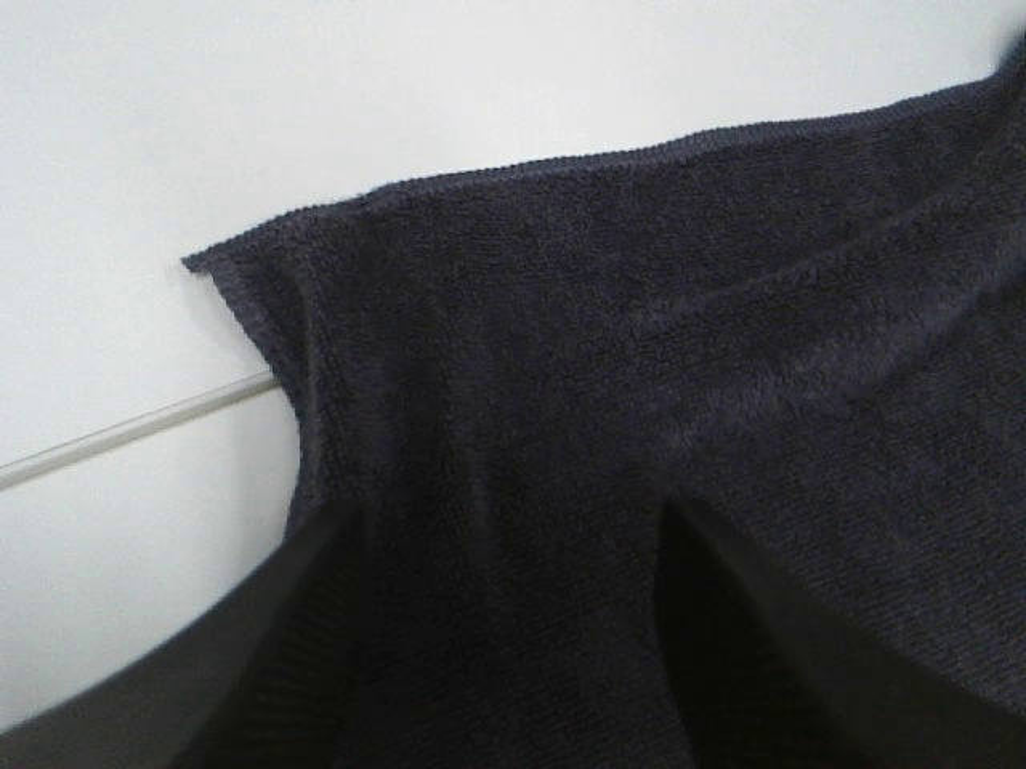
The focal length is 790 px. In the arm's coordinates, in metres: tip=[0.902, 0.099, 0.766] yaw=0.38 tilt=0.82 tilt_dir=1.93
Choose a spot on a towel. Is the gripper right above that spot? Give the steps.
Towel: pixel (757, 327)
Going straight down, the gripper lands at: (498, 599)
Error right in the image ≈ 0.061 m
Error up in the image ≈ 0.064 m
Image right, in the arm's axes = (cos(yaw), sin(yaw)) = (cos(0.38), sin(0.38)) = (0.929, 0.371)
Image up, in the arm's axes = (-sin(yaw), cos(yaw)) = (-0.371, 0.929)
Move = error right · image right + error up · image up = 0.061 · (0.929, 0.371) + 0.064 · (-0.371, 0.929) = (0.033, 0.082) m
Target = tip + move = (0.902, 0.099) + (0.033, 0.082) = (0.935, 0.181) m
Length of the move = √(0.033² + 0.082²) = 0.088 m
Lined up (within 0.02 m)? 0.088 ≥ 0.02, so no
